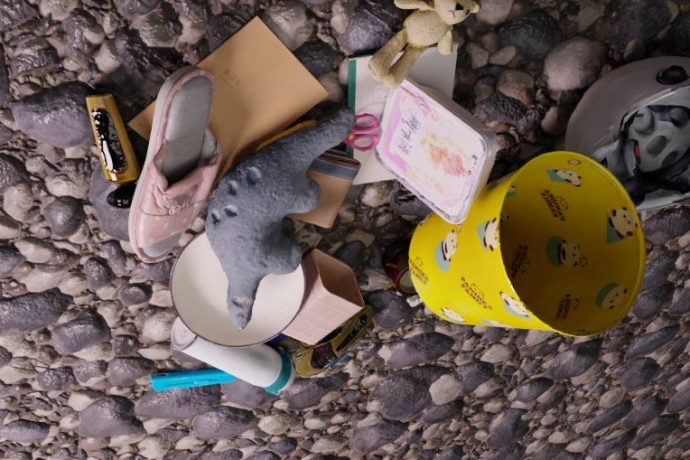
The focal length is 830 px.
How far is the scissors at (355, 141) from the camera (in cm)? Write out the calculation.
Opposite edges: (277, 138), (378, 137)
Real span parallel to the image plane ≈ 13.4 cm
Span in pixels = √((378 − 277)² + (138 − 137)²) = 101 px
Depth = focal length × real span / span in pixels = 830 × 13.4 / 101 = 110.1 cm
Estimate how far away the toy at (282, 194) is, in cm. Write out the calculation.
Opposite edges: (318, 122), (237, 328)
Real span parallel to the image plane ≈ 29.1 cm
Span in pixels = √((318 − 237)² + (328 − 122)²) = 221 px
Depth = focal length × real span / span in pixels = 830 × 29.1 / 221 = 109.3 cm
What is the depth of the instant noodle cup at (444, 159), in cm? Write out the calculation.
Opposite edges: (383, 110), (484, 187)
Real span parallel to the image plane ≈ 16.3 cm
Span in pixels = √((484 − 383)² + (187 − 110)²) = 127 px
Depth = focal length × real span / span in pixels = 830 × 16.3 / 127 = 106.5 cm
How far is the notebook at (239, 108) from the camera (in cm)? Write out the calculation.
Opposite edges: (146, 139), (274, 33)
Real span parallel to the image plane ≈ 20.8 cm
Span in pixels = √((274 − 146)² + (139 − 33)²) = 166 px
Depth = focal length × real span / span in pixels = 830 × 20.8 / 166 = 104.0 cm
